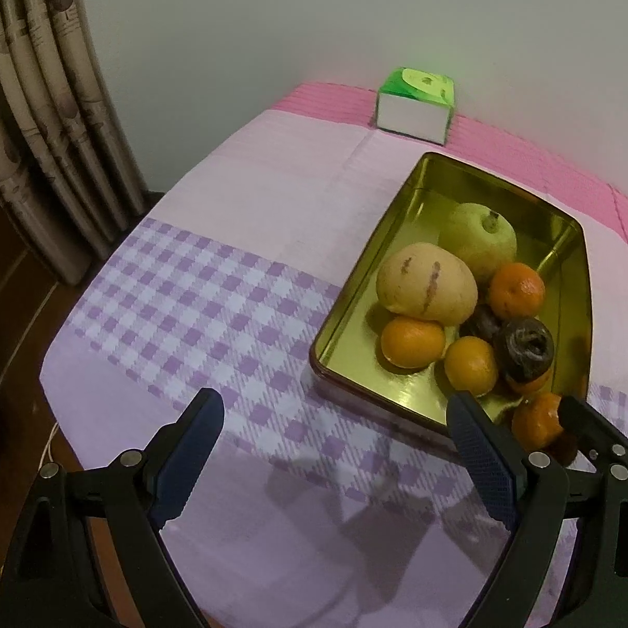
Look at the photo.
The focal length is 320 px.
Prompt: Determine the physical width of the large pale yellow melon. [cm] Number only.
Response: 4.5

Prompt: How far is the orange at pixel x=518, y=289 from me, looking through this camera (cm)? Number only.
Response: 18.3

